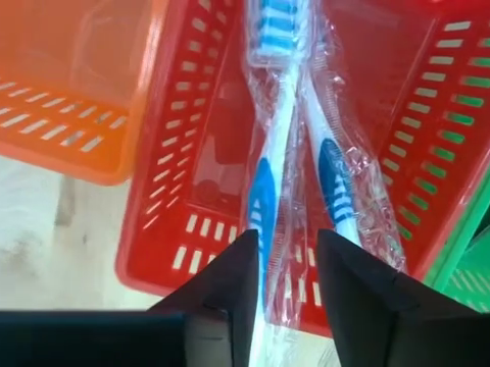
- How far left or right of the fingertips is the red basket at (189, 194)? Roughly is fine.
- Left: 2 inches.
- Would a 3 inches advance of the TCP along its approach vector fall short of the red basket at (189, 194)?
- No.
